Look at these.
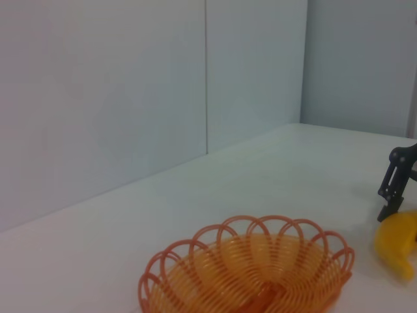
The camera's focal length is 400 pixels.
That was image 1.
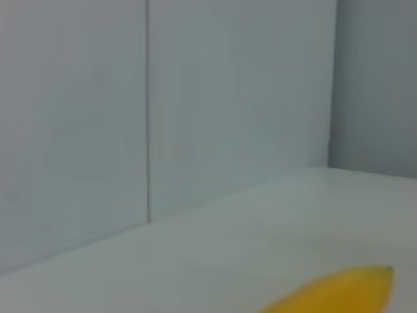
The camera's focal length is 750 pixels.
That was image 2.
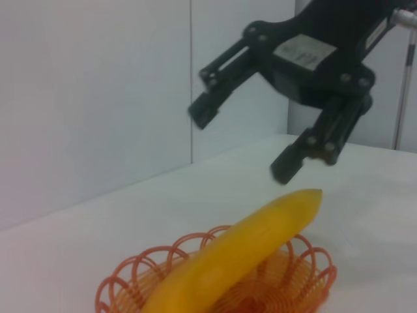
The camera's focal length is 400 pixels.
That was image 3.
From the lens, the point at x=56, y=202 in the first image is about 19.6in away.
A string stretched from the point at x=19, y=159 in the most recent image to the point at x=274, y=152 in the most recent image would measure 19.1in.
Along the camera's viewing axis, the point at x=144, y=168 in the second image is 26.7in out.
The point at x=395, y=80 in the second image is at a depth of 36.6in.
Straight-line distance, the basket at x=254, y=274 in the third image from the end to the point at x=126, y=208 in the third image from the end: 8.6in.
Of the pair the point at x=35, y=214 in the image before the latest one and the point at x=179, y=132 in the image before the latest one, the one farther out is the point at x=179, y=132 in the image before the latest one.
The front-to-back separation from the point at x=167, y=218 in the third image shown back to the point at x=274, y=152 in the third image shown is 11.7in.
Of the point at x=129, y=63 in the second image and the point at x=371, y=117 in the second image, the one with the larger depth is the point at x=371, y=117 in the second image.
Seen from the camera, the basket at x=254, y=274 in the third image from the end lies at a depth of 13.3in.
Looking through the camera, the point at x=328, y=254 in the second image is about 24.7in away.
